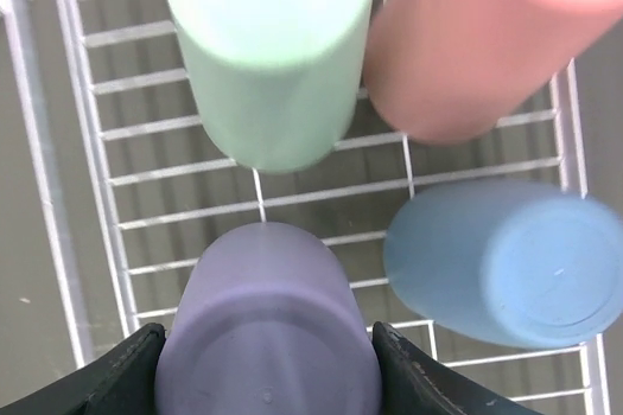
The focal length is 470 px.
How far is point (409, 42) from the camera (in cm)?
18.3
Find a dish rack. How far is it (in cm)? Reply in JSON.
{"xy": [169, 192], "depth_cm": 30.7}
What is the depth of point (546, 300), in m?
0.15
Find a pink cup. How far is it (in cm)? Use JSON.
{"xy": [456, 58], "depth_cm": 16.9}
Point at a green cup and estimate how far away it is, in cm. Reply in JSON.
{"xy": [272, 56], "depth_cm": 12.8}
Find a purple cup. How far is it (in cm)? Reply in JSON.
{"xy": [268, 378], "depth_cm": 11.5}
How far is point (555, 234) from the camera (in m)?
0.15
